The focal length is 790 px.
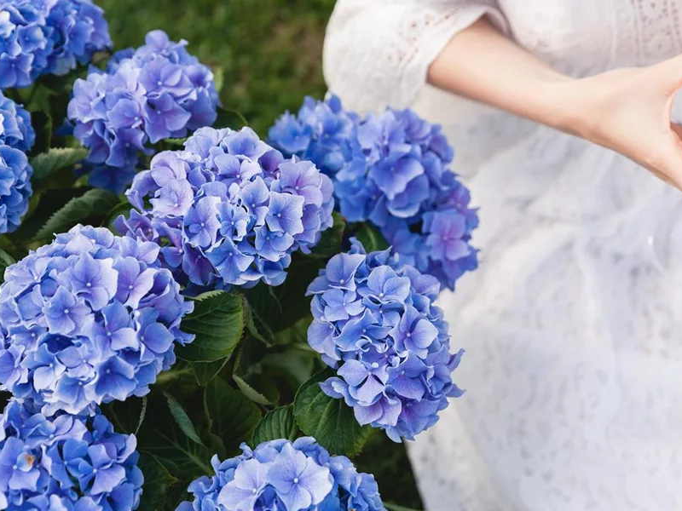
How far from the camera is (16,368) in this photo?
74 centimetres

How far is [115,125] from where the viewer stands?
97 centimetres

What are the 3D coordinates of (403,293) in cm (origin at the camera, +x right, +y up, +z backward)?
(7, -4, -85)

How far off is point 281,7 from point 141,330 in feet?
6.67

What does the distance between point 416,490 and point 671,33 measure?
1108 millimetres

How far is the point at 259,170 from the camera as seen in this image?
2.77ft

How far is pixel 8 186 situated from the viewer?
2.97 ft

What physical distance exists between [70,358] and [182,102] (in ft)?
1.33

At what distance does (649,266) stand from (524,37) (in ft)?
1.30

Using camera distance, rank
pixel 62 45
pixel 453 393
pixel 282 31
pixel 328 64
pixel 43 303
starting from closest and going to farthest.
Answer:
pixel 43 303
pixel 453 393
pixel 62 45
pixel 328 64
pixel 282 31

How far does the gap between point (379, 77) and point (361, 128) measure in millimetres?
247

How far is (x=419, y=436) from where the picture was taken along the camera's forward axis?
58.5 inches

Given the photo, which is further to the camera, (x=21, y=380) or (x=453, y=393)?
(x=453, y=393)

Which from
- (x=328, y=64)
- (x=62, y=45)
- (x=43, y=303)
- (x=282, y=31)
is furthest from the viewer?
(x=282, y=31)

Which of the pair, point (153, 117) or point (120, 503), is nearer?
point (120, 503)

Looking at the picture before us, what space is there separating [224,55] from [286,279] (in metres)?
1.56

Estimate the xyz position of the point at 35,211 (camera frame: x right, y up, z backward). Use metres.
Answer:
(-0.42, 0.06, -1.08)

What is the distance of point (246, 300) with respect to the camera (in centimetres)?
93

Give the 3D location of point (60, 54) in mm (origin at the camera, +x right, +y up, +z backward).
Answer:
(-381, 273, -1078)

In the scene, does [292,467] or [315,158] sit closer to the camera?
[292,467]

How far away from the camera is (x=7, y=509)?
2.34ft

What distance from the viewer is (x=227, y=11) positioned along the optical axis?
253 cm

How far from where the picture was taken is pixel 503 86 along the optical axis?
3.83ft
